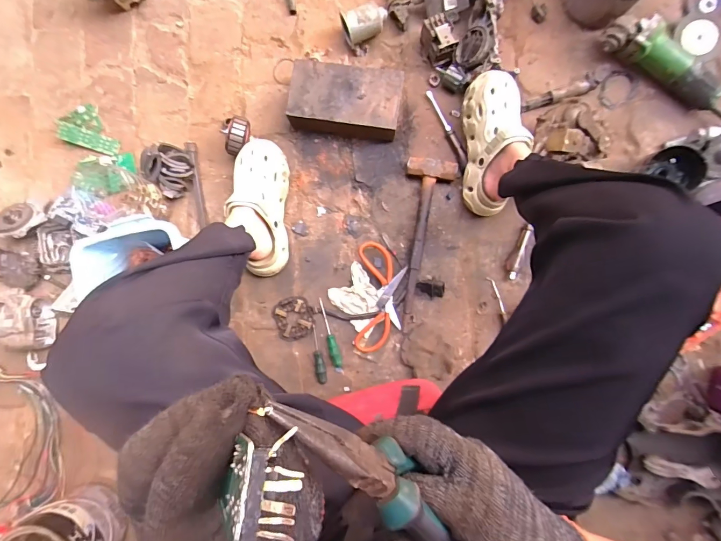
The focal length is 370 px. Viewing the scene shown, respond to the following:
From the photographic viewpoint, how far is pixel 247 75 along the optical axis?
783 millimetres

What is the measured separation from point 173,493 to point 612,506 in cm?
93.3

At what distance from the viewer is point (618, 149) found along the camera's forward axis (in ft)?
2.410

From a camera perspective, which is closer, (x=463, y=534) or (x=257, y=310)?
(x=463, y=534)

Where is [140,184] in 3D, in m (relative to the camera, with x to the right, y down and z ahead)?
(-0.441, -0.172, 0.737)

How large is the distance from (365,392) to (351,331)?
0.133 m

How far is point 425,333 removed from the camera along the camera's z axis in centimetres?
77.3

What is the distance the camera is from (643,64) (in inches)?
27.64

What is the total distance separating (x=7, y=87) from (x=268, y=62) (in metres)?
0.579

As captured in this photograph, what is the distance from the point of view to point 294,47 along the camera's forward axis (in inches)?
30.84

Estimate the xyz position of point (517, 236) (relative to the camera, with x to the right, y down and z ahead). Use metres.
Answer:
(0.316, -0.068, 0.741)

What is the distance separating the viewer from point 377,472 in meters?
0.184

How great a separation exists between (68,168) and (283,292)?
0.545 meters

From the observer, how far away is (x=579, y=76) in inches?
29.54

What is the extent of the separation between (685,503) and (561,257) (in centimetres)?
73.4

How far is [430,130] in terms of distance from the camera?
0.764 m

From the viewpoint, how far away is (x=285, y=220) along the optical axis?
77.9 centimetres

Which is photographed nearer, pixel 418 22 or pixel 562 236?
pixel 562 236

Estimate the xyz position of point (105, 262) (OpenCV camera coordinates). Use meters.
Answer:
(-0.447, -0.015, 0.644)

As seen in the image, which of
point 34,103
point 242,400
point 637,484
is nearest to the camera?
point 242,400

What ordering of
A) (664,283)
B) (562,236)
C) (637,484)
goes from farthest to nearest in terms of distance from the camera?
(637,484) > (562,236) > (664,283)

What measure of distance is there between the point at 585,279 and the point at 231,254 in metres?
0.470

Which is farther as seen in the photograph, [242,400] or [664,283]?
[664,283]
